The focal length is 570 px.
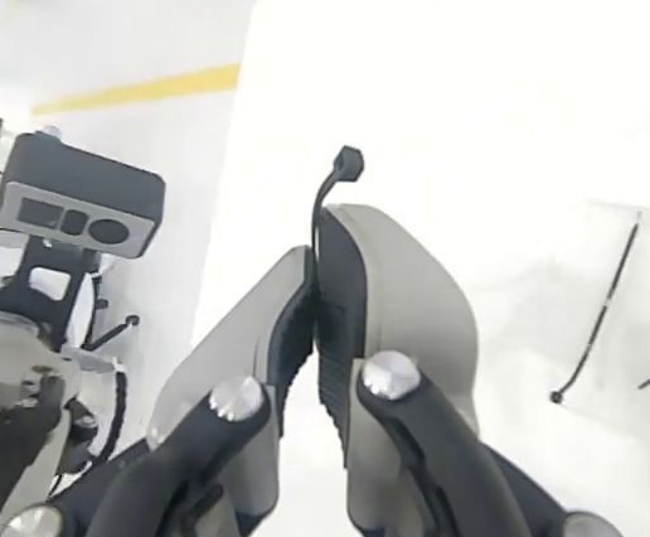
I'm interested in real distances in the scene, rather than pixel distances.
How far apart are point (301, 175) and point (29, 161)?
11.23 inches

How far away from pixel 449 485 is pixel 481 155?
30.2 centimetres

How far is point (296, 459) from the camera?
1.471ft

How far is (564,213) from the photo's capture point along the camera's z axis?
0.991 feet

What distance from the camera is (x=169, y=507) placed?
0.075 meters

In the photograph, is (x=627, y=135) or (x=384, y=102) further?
(x=384, y=102)

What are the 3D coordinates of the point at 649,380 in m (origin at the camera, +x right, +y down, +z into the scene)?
(0.148, 0.050, 0.263)

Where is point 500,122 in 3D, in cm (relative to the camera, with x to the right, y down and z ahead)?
(10.6, -8.9, 33.9)

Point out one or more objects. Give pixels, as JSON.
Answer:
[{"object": "thin black zip tie", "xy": [344, 165]}]

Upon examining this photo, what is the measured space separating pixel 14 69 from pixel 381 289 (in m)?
5.909

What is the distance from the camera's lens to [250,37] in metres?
0.602

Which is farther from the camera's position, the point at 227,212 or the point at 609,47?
the point at 227,212

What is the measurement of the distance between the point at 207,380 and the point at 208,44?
7.935 ft

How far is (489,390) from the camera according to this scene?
1.069 ft

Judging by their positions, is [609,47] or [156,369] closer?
[609,47]

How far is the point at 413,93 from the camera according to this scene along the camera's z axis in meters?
0.400

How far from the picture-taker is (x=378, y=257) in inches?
4.08

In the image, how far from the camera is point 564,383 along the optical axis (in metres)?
0.292
